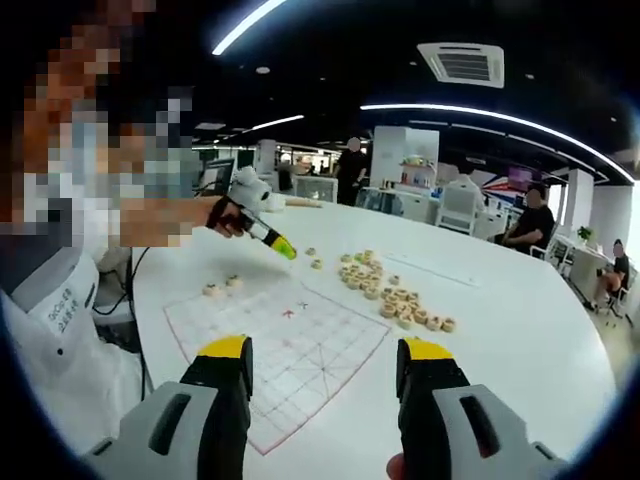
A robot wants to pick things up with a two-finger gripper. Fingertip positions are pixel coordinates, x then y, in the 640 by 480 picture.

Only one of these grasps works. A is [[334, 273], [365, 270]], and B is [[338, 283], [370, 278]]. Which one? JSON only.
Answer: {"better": "A", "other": "finger_hits_object"}

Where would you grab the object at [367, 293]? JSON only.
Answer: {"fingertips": [[339, 280], [382, 284]]}

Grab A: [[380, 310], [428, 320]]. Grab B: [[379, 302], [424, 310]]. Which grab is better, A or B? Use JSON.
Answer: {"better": "B", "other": "finger_hits_object"}

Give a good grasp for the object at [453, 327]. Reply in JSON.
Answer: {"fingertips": [[379, 302], [423, 306]]}

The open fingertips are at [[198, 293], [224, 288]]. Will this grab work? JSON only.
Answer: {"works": true}

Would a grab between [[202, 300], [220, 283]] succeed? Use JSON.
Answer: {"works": true}

